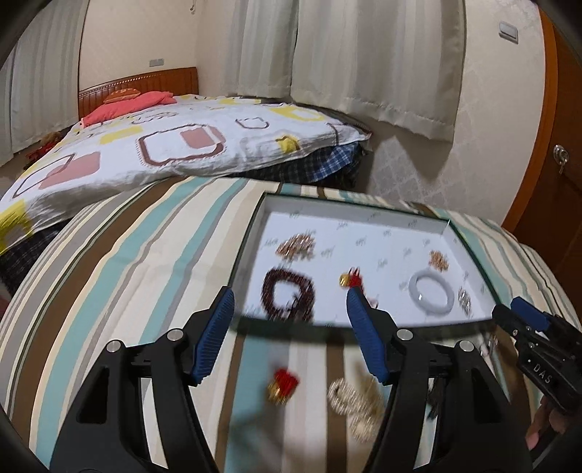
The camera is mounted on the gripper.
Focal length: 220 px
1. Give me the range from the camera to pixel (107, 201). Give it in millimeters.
348 millimeters
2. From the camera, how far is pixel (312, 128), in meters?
0.780 meters
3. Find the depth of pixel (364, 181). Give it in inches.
42.3 inches
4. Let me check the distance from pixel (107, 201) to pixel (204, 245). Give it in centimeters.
29.1 centimeters
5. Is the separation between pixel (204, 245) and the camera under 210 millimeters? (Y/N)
N
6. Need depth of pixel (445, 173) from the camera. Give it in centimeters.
74.2 centimeters
